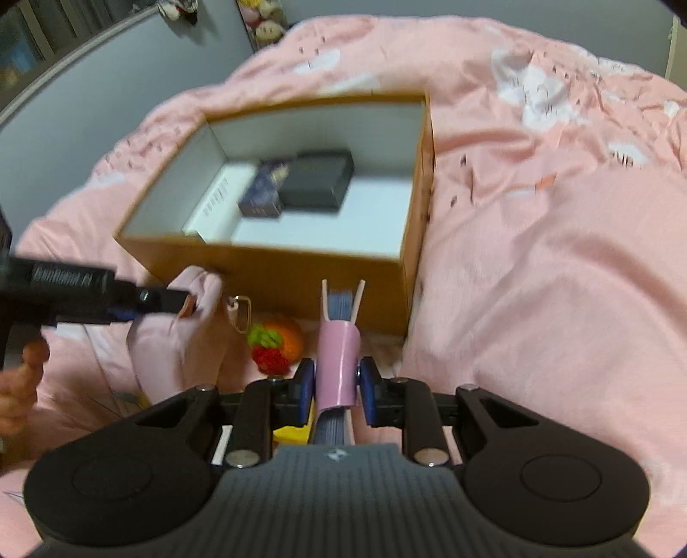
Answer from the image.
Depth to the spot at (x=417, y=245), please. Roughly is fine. 10 inches
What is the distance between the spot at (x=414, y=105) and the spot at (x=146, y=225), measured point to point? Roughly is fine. 13 inches
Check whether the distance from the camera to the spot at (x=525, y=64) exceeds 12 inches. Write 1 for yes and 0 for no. 1
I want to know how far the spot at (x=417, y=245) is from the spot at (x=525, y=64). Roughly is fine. 19 inches
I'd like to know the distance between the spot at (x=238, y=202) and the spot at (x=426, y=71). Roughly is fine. 13 inches
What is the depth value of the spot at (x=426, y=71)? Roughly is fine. 15 inches
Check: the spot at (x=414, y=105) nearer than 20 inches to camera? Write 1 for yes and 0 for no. 1
